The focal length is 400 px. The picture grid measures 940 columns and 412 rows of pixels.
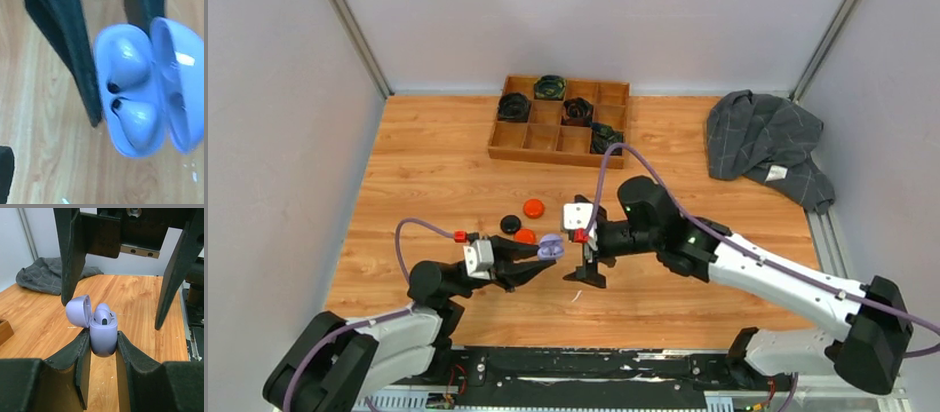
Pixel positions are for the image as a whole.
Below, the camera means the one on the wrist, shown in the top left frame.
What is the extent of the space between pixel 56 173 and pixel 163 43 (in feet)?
0.752

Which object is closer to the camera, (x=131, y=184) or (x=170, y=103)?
(x=170, y=103)

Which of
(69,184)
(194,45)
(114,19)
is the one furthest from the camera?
(114,19)

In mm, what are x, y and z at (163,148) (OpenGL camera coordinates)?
(56, -42, -354)

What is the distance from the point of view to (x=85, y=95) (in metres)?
0.155

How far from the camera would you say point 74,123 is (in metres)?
0.353

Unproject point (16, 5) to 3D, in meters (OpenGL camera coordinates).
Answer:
(-0.078, 0.089, -0.378)

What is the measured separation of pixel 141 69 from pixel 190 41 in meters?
0.020

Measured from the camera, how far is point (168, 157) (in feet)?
1.155

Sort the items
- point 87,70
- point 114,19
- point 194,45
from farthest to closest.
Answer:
point 114,19
point 87,70
point 194,45

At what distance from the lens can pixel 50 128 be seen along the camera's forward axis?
35.0 centimetres

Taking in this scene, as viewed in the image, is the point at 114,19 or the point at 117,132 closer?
the point at 117,132

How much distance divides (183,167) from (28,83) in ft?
0.515

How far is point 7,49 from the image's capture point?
1.201 feet

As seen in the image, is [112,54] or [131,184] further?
[131,184]

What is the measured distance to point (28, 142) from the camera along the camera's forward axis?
0.346 metres

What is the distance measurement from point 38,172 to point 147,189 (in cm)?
9.4

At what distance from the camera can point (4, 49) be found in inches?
14.40

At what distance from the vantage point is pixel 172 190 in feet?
1.130

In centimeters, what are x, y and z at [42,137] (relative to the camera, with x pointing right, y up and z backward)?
(-5.0, -3.0, -34.8)

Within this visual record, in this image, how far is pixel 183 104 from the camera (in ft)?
0.419

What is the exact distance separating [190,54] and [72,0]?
48 mm

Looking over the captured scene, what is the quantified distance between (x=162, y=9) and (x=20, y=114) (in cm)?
22.8
